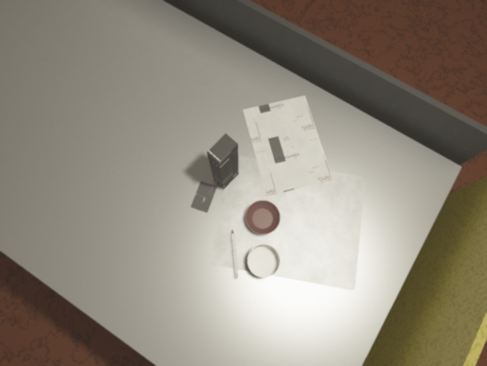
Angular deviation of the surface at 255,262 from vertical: 90 deg
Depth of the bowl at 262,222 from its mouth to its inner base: 2 centimeters
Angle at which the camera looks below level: 74 deg
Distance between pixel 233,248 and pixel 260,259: 8 centimeters
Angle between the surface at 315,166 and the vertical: 90 deg
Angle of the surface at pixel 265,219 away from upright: 90 deg
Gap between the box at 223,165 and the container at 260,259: 20 centimeters
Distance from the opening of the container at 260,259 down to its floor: 4 centimeters
